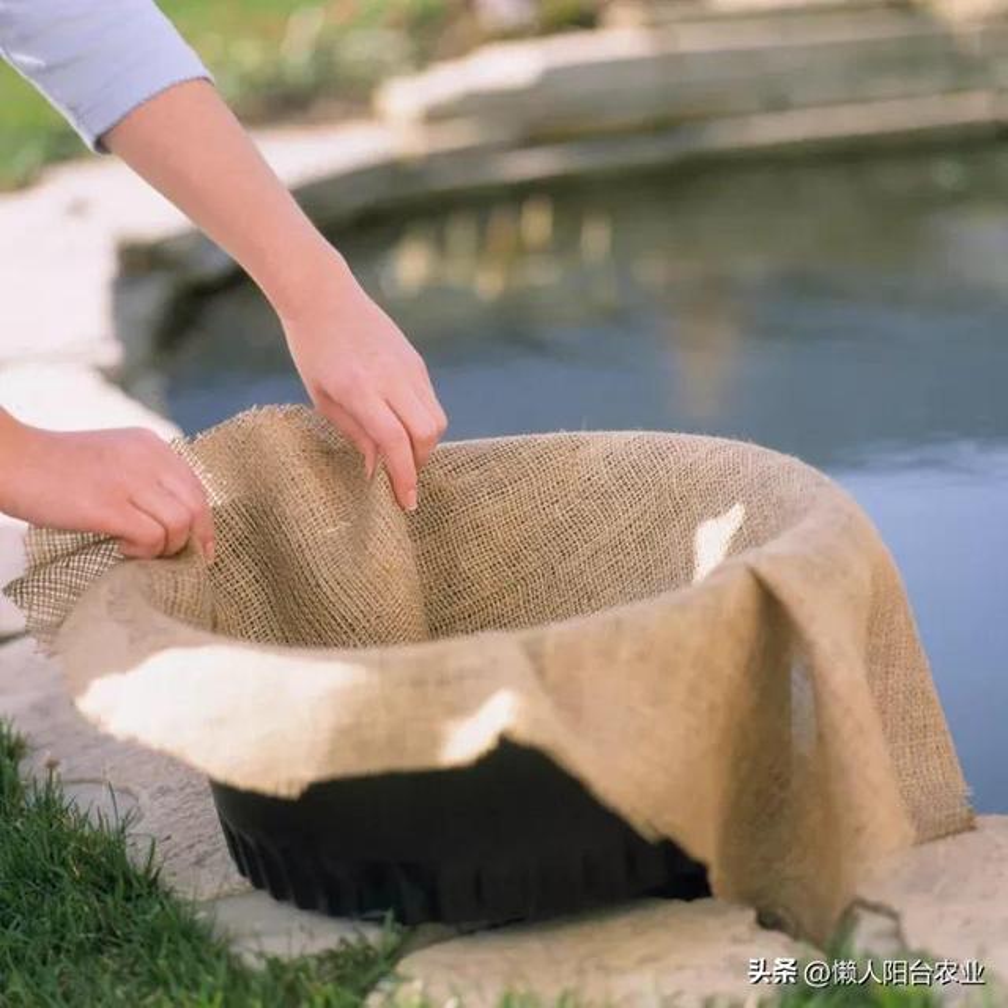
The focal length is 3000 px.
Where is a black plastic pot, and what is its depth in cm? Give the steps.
Pixel: (452, 846)
Edges: (226, 832), (703, 870)
Apparent size = √((703 − 226)² + (870 − 832)²) = 479 px
Actual size ≈ 31.0 cm
Depth = focal length × actual size / apparent size = 3000 × 31.0 / 479 = 194.2 cm
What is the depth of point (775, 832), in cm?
198.3
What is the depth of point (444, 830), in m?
1.914
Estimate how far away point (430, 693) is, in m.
1.803
